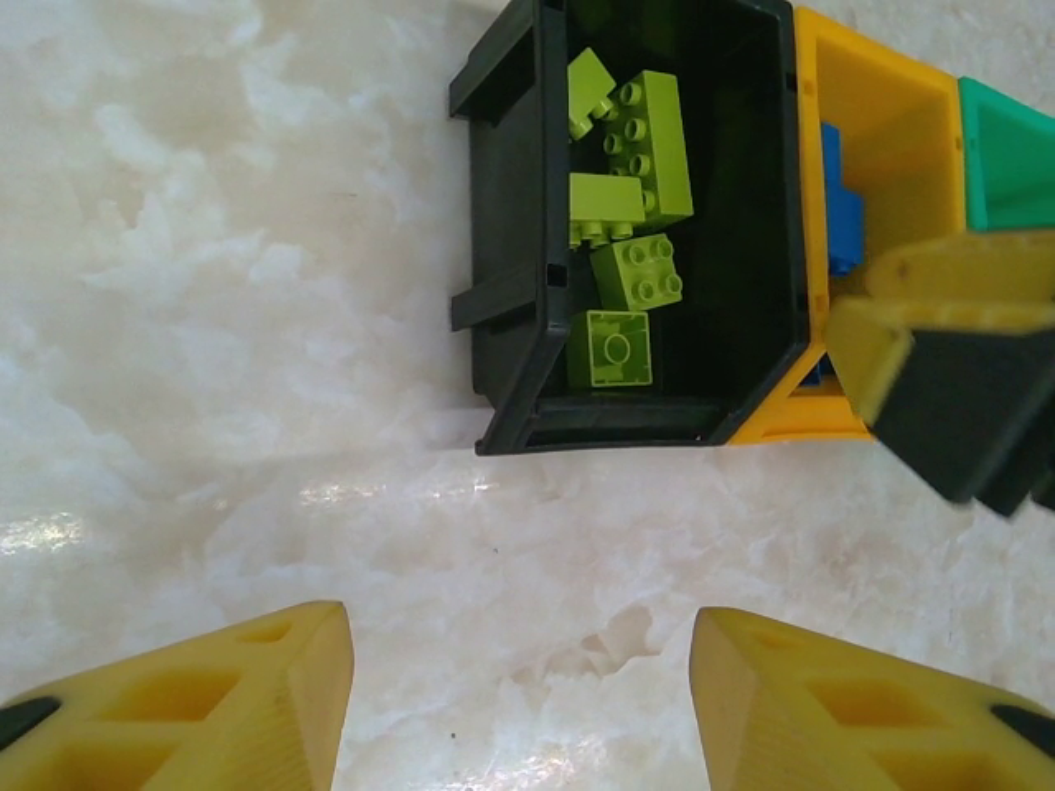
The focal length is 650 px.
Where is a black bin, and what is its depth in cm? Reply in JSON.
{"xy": [731, 341], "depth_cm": 27.6}
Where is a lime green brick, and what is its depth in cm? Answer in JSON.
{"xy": [647, 131], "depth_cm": 28.0}
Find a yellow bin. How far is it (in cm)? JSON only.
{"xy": [892, 106], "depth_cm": 31.5}
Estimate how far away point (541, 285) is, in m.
0.197
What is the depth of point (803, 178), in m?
0.257
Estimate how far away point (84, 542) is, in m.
0.203
